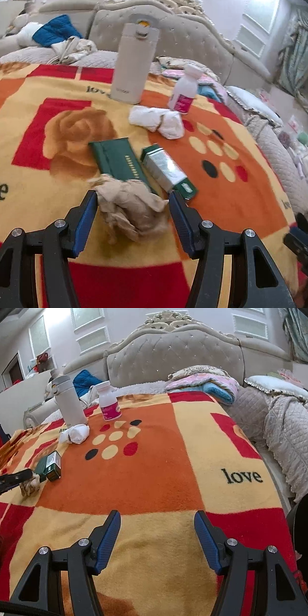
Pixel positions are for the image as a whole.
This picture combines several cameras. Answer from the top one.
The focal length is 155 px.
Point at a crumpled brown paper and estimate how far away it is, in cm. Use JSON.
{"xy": [133, 207], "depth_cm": 11.4}
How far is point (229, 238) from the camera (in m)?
0.066
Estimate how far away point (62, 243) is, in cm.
6.4
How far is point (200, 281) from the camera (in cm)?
4.1
